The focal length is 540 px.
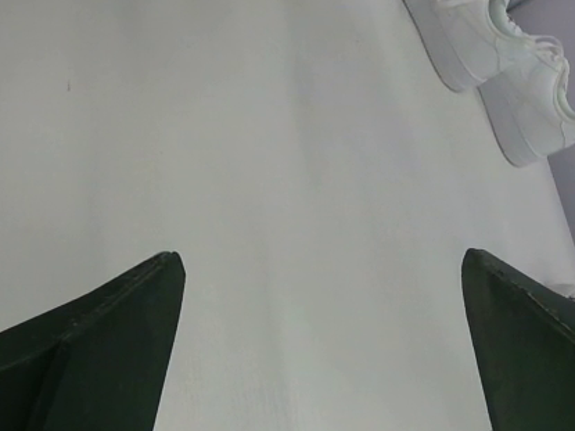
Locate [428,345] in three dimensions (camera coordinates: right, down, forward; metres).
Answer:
(0.132, 0.121, 0.503)

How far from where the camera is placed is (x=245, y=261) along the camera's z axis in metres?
0.40

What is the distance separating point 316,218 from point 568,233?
539 millimetres

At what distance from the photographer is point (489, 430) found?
1.717 feet

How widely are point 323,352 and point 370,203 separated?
160 mm

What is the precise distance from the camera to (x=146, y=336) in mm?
122

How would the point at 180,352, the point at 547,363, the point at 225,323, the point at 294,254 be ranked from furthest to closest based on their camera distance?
the point at 294,254 > the point at 225,323 > the point at 180,352 > the point at 547,363

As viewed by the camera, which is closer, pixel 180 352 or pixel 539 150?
pixel 180 352

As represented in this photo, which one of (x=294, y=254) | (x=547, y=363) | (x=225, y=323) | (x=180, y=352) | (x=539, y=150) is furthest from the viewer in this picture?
(x=539, y=150)

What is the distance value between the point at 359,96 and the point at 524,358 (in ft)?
1.58

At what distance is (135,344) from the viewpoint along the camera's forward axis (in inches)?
4.55

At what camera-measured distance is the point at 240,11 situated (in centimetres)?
48.1

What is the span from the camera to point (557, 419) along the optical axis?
0.09m

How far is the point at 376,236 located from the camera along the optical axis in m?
0.50

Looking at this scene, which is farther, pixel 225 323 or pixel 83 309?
pixel 225 323

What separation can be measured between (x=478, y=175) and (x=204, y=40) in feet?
1.32

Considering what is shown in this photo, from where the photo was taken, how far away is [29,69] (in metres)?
0.34

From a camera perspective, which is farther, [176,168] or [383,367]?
[383,367]

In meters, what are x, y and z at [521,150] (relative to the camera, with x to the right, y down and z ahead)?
(0.327, -0.091, 0.734)

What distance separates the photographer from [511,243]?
674 millimetres

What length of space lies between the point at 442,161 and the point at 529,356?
1.813ft

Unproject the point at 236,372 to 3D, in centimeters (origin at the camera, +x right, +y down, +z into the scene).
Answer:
(-3.4, 10.4, 36.5)

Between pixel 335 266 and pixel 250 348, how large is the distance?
11.4 cm
